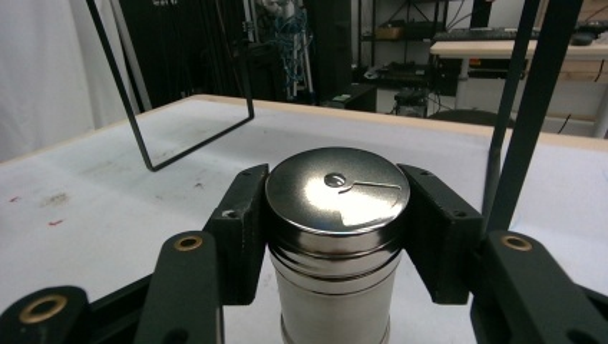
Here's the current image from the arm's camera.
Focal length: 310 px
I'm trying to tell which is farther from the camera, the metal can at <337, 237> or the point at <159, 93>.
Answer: The point at <159, 93>
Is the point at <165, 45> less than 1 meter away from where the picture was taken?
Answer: No
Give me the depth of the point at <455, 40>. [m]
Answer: 1.3 meters
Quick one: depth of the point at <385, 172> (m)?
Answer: 0.1 meters
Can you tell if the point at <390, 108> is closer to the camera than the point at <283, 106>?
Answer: No
